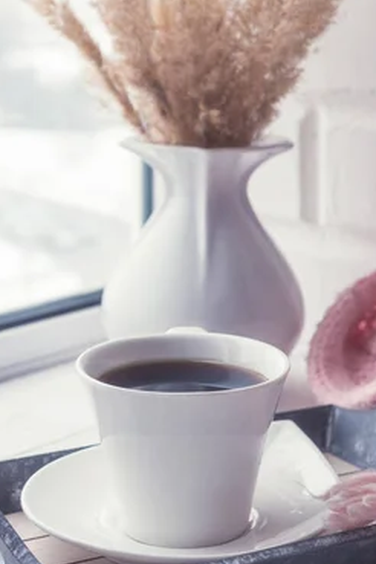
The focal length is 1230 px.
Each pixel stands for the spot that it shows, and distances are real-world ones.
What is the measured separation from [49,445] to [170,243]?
150mm

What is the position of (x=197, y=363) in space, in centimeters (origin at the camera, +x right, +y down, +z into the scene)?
(1, 4, 64)

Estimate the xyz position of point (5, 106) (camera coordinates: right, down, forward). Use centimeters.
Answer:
(-15, -14, 99)

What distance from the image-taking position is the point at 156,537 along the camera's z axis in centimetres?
59

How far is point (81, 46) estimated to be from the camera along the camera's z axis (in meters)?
0.80

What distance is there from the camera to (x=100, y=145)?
1075 millimetres

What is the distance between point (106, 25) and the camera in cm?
79

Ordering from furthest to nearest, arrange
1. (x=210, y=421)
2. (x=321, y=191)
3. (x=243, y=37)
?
(x=321, y=191)
(x=243, y=37)
(x=210, y=421)

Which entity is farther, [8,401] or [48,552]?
[8,401]

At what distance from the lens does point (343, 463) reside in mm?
734

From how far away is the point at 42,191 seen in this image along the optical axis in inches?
41.6

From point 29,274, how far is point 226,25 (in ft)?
1.12

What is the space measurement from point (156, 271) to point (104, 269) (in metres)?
0.27

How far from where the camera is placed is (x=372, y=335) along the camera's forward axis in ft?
2.66

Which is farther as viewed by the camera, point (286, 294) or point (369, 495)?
point (286, 294)

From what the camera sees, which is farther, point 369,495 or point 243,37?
point 243,37

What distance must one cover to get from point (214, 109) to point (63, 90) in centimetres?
28

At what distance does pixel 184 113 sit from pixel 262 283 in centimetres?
12

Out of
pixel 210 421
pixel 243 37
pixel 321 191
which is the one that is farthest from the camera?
pixel 321 191

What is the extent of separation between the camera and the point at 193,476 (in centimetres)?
58

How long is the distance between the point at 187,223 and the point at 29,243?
0.93ft

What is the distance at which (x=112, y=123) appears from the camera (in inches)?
42.3

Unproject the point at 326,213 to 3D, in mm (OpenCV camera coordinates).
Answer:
(106, -53, 936)
